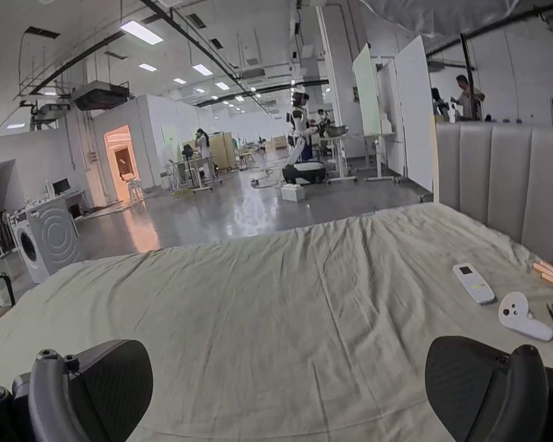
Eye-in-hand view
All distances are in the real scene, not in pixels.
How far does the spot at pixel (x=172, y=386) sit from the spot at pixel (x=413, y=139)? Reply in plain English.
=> Straight line: 10.8 ft.
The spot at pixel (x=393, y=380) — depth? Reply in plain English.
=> Approximately 1.0 ft.
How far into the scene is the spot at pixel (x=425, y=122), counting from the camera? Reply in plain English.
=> 7.4 ft, roughly.
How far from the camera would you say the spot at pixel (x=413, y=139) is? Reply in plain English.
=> The spot at pixel (x=413, y=139) sits about 8.8 ft away.
